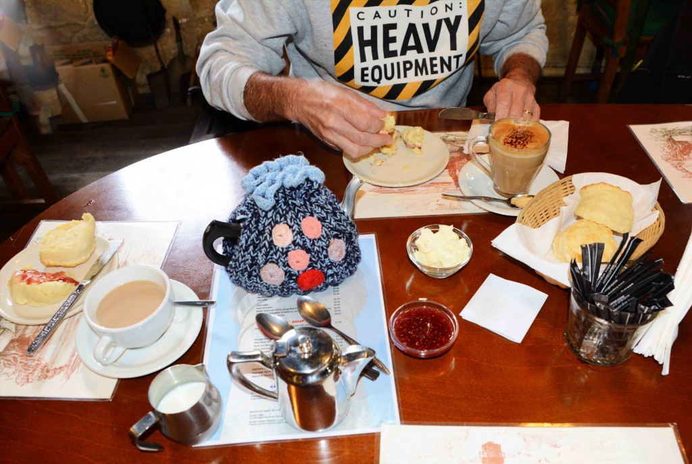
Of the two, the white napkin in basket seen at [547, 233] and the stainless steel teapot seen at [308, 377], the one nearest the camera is the stainless steel teapot.
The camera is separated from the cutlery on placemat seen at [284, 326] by 744 mm.
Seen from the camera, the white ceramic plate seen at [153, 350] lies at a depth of 763 mm.
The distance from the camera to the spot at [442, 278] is 845 mm.
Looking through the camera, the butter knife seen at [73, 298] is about 817 mm away.
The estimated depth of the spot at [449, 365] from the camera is 754 mm.
